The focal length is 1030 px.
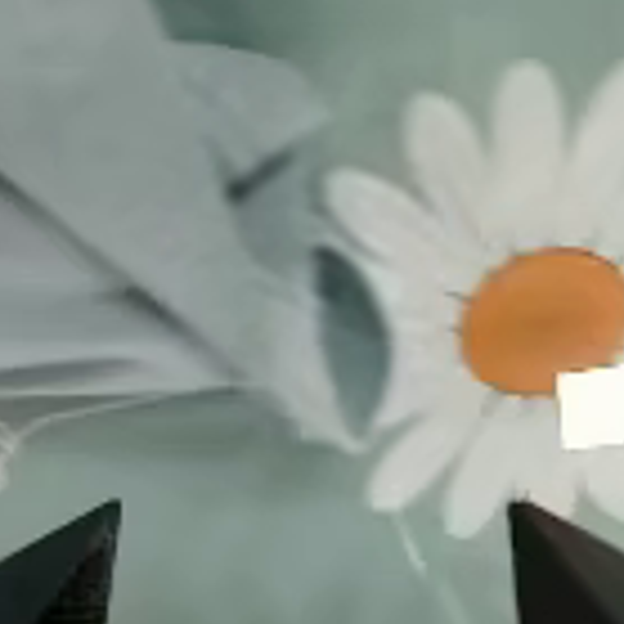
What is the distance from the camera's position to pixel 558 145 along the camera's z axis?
0.776ft

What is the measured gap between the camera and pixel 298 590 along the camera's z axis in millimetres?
295

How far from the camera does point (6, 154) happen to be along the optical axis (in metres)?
0.238

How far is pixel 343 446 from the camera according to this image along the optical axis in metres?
0.274

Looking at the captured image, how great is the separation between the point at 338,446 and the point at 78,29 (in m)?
0.123

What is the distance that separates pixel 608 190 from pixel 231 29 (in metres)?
0.094

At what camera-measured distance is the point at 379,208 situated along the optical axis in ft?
0.797

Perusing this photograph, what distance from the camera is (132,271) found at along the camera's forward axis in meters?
0.251

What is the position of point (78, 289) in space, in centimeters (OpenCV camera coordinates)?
(-5.8, -0.6, 25.5)

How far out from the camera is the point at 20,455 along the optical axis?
0.901 ft

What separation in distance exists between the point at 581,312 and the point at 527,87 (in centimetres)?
5.9

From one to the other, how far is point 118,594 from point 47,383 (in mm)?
71

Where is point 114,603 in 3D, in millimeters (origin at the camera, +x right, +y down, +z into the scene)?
(-57, 85, 297)

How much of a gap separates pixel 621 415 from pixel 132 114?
145mm

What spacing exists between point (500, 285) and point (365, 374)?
0.135ft

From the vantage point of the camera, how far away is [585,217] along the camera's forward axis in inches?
9.62

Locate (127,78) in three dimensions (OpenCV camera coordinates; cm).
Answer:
(-4.1, -5.2, 23.1)

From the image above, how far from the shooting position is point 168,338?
260mm
